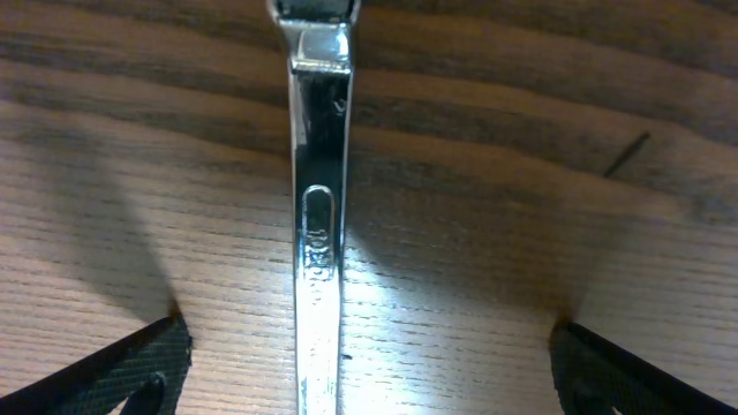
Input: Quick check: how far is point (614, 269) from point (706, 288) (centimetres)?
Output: 2.5
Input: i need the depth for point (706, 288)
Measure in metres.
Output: 0.090
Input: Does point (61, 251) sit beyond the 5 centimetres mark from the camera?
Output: Yes.
